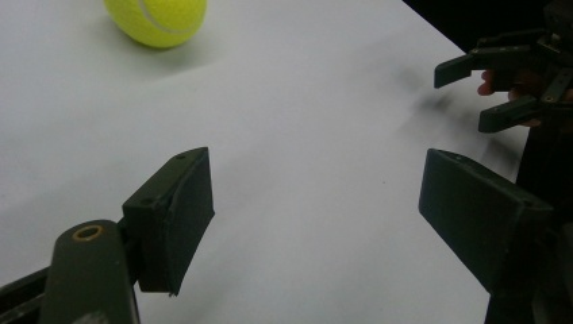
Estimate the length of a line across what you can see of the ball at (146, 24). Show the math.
Actual size ≈ 5.3 cm
Edge pixels: (116, 24), (200, 24)
Apparent size = 200 - 116 = 84 px
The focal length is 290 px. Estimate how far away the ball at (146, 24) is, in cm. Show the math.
Distance = focal length · actual size / apparent size = 290 · 5.3 / 84 = 18.3 cm
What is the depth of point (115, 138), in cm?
16.9
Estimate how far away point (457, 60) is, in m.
0.292
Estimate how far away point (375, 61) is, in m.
0.335
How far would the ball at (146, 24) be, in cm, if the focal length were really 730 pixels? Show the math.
Distance = focal length · actual size / apparent size = 730 · 5.3 / 84 = 46.1 cm
